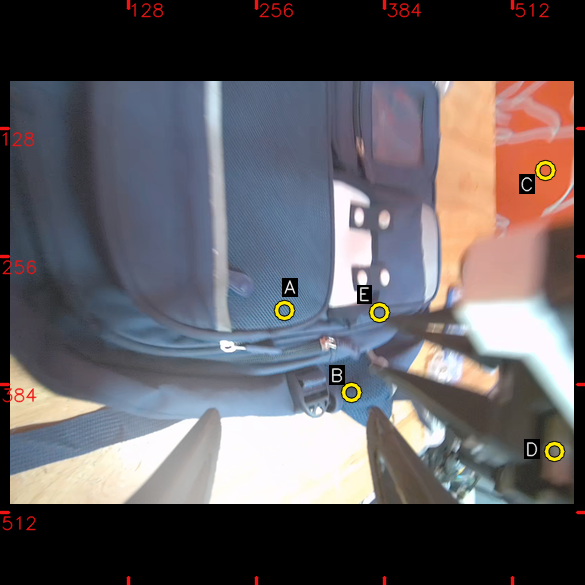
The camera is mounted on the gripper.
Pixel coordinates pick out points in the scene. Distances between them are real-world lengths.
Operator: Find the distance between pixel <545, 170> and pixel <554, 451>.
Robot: about 70.9 centimeters
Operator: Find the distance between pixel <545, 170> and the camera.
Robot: about 53.5 centimeters
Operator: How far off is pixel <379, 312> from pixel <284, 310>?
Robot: about 13.0 centimeters
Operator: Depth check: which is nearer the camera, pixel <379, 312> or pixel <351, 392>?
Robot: pixel <351, 392>
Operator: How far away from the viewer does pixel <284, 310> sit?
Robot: about 17.7 centimeters
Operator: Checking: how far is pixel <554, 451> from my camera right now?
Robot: about 10.9 centimeters
